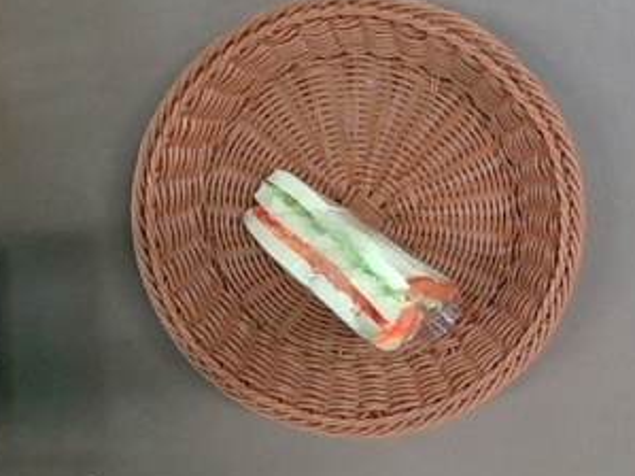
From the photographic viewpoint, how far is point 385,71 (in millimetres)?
552

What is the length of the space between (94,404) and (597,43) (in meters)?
0.453

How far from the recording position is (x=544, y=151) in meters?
0.514

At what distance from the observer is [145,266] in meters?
0.560

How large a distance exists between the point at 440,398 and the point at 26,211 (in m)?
0.325

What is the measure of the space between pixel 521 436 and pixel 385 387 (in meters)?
0.120

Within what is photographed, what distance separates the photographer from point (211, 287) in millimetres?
592

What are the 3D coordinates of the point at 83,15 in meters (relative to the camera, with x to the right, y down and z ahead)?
(-0.155, -0.148, 0.581)

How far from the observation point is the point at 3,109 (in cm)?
60.0

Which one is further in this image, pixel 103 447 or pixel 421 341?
pixel 103 447

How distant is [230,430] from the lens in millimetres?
638

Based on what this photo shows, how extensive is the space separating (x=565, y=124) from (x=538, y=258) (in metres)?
0.096

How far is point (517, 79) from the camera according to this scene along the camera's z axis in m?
0.503

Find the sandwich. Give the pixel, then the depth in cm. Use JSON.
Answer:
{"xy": [349, 258], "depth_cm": 49.8}

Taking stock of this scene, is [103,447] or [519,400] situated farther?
[103,447]

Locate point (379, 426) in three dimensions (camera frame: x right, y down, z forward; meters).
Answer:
(0.043, 0.131, 0.566)

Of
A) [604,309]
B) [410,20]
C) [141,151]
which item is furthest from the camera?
[604,309]

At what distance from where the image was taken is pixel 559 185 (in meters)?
0.511
